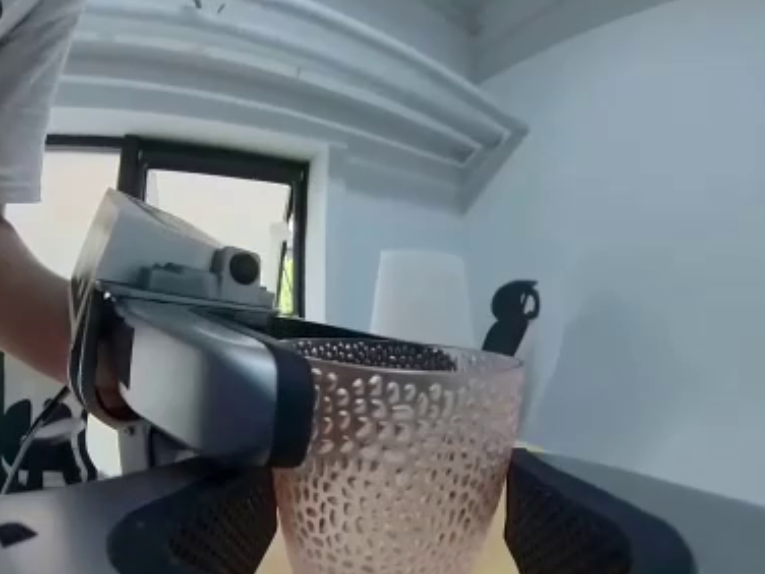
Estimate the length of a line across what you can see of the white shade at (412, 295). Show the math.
Actual size ≈ 11.8 cm
Endpoints: (374, 292), (468, 301)
Size in pixels = √((468 − 374)² + (301 − 292)²) = 94 px
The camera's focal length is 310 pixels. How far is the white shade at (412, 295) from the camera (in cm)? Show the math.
Depth = focal length × actual size / size in pixels = 310 × 11.8 / 94 = 38.9 cm
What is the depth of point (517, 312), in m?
1.19
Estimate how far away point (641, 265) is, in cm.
112.8
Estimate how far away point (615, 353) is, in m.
1.22
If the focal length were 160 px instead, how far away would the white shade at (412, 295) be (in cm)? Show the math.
Depth = focal length × actual size / size in pixels = 160 × 11.8 / 94 = 20.1 cm
